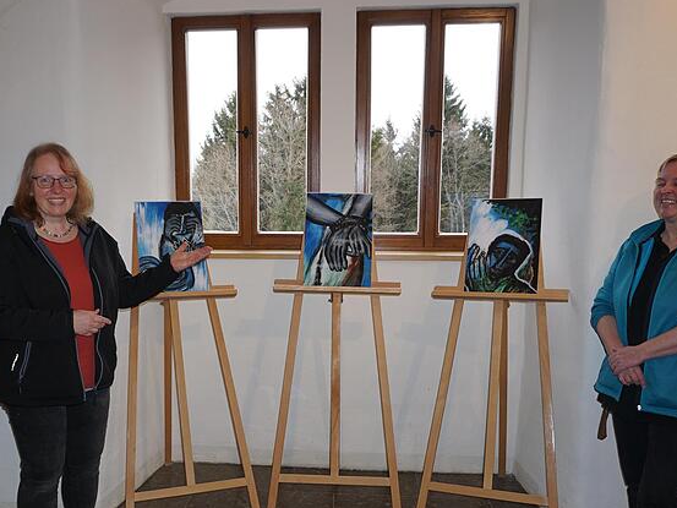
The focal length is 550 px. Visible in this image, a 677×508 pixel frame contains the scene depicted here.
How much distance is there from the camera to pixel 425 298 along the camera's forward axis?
3.23 meters

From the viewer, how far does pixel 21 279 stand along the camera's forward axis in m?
1.77

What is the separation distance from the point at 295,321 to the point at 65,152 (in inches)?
52.2

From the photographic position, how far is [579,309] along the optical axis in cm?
263

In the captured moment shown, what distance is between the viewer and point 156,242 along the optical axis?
2691 mm

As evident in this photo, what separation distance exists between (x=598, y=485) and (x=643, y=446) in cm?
65

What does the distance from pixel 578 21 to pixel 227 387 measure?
2422 millimetres

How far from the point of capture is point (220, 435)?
3332mm

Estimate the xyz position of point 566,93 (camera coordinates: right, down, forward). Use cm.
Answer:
(110, -78, 274)

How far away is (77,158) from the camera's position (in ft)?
8.24

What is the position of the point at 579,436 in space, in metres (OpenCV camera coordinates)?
(1.11, 0.84, 2.59)

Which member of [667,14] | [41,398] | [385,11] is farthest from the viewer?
[385,11]

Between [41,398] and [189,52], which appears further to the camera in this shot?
[189,52]

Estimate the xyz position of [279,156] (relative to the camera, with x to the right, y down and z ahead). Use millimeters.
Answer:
(-362, -598, 3333)

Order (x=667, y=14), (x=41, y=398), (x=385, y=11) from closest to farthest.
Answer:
(x=41, y=398)
(x=667, y=14)
(x=385, y=11)

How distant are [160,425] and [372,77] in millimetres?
2471

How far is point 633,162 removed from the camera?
2.46m

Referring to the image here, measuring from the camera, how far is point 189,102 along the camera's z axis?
3.35m

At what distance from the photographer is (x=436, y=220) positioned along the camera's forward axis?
3321 millimetres

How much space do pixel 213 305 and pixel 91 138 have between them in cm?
100

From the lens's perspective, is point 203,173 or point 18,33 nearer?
point 18,33

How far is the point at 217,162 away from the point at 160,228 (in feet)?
2.68

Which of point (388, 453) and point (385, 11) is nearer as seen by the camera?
point (388, 453)
